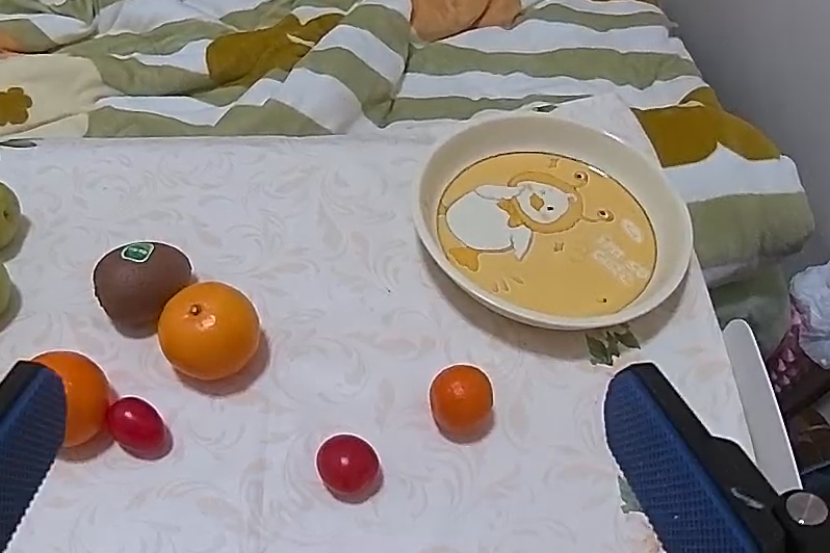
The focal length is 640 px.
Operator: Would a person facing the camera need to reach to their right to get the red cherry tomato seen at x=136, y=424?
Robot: yes
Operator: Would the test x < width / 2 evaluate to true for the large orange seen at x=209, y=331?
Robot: yes
